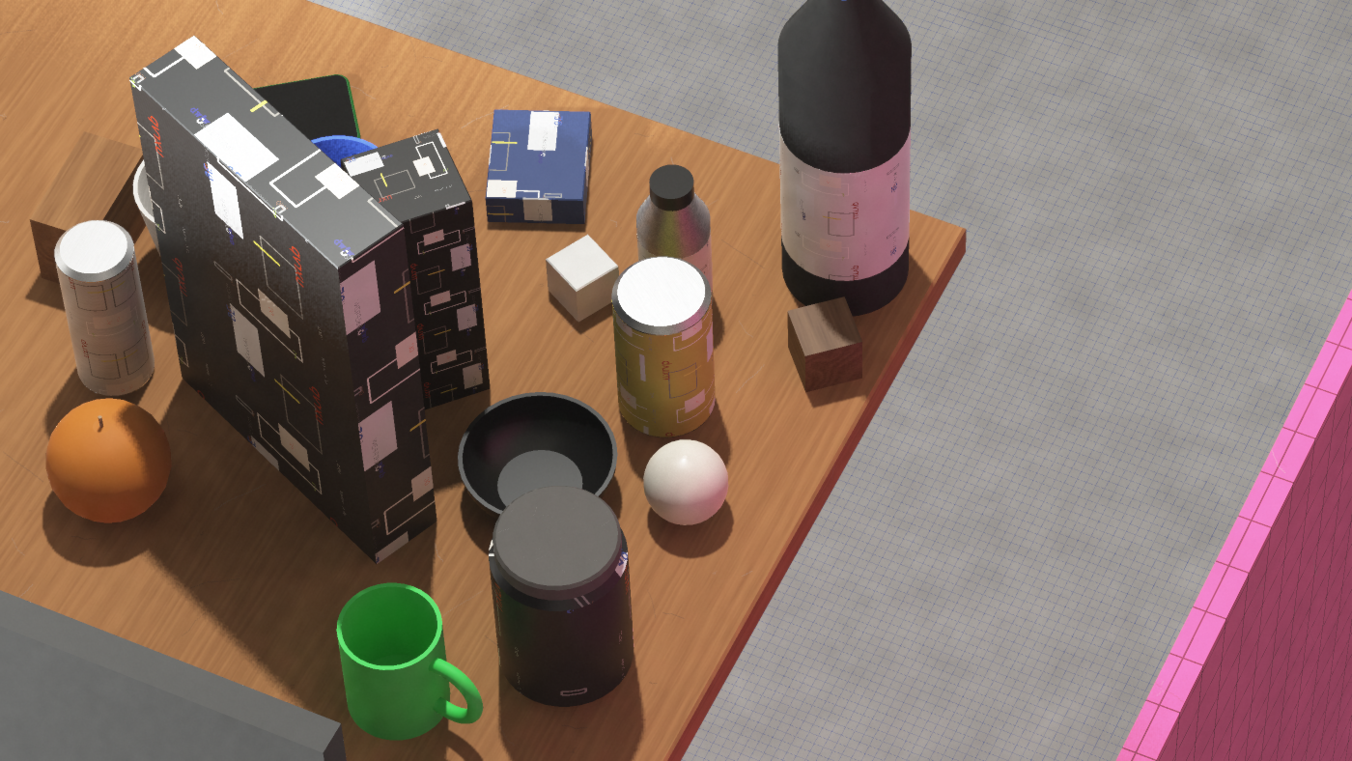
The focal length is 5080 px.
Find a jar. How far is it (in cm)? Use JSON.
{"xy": [561, 596], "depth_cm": 320.7}
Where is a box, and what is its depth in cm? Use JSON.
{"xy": [539, 166], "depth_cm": 354.9}
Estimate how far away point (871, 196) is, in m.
3.40
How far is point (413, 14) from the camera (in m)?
4.86
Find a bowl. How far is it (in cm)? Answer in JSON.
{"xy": [535, 449], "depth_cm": 342.9}
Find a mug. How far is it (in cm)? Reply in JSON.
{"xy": [399, 663], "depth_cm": 332.7}
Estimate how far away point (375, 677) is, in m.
3.24
